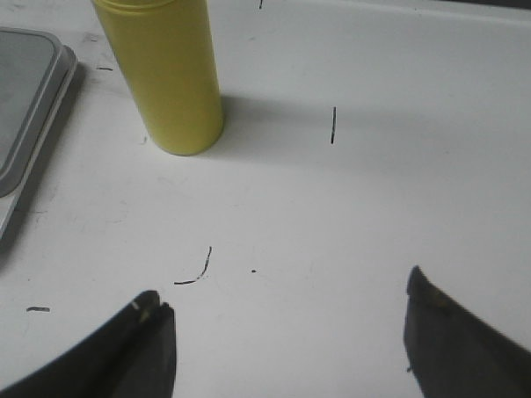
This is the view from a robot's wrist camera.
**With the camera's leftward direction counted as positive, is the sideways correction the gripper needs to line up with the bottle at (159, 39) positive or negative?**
positive

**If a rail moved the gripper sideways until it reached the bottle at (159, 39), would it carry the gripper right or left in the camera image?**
left

